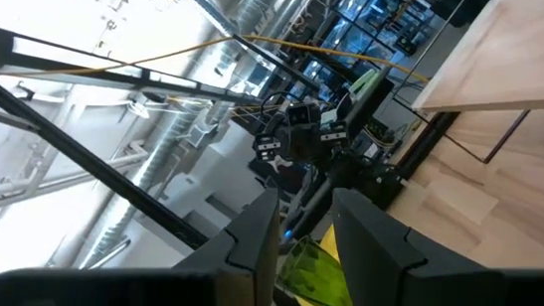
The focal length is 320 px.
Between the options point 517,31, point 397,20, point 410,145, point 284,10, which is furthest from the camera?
point 284,10

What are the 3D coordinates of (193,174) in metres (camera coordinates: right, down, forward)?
(-1.310, 0.354, 5.473)

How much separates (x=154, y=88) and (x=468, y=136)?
2.682 meters

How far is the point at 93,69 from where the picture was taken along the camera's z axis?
1.840m

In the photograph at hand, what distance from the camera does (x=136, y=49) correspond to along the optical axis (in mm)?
3404

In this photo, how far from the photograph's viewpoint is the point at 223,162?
5.430 m

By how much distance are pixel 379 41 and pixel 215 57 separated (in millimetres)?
2517

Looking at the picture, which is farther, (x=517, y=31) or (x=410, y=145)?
(x=410, y=145)

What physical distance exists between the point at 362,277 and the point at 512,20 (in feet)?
1.311

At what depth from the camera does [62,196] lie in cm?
381.9

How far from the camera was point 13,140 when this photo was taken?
2962 millimetres

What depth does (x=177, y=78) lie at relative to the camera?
319.7cm

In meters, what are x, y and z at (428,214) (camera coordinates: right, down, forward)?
(0.273, 0.107, 0.562)

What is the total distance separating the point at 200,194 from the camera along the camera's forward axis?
545.4 cm

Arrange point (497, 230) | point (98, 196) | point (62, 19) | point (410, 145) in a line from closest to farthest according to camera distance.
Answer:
point (497, 230) → point (410, 145) → point (62, 19) → point (98, 196)

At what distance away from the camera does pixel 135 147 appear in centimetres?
473.4

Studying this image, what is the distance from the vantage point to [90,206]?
4350mm

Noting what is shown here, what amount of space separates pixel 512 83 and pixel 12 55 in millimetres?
1846

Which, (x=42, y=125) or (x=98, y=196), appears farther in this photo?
(x=98, y=196)

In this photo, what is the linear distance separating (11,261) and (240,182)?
300.5 cm

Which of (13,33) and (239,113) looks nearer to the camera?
(13,33)

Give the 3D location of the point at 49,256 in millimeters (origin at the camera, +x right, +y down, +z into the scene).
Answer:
(-2763, 1288, 4098)

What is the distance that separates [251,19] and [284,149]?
483.0cm
